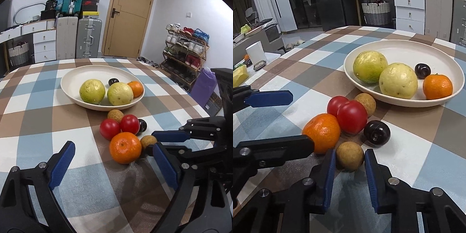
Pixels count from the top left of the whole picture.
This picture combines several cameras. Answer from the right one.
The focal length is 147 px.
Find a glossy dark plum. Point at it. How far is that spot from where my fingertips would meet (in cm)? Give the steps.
Where the fingertips would meet: at (351, 158), depth ≈ 12.9 cm
Glossy dark plum: at (377, 132), depth ≈ 13.4 cm
Ahead = object depth − fingertip depth = 13.4 − 12.9 = 0.5 cm
Right of the fingertips ≈ 2.4 cm
Down from the fingertips ≈ -2.3 cm
Straight-line distance = √(ahead² + right² + down²) = √(0.5² + 2.4² + (-2.3)²) = 3.4 cm
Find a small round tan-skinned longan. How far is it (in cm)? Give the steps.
Position in the image: (350, 156)
Opposite edges: (348, 141), (351, 171)
Size in pixels = √((351 − 348)² + (171 − 141)²) = 30 px
Real size ≈ 2.6 cm
Depth = focal length × real size ÷ size in pixels = 147 × 2.6 ÷ 30 = 12.7 cm
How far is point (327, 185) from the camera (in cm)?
7.9
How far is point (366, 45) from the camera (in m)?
0.262
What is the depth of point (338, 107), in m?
0.152
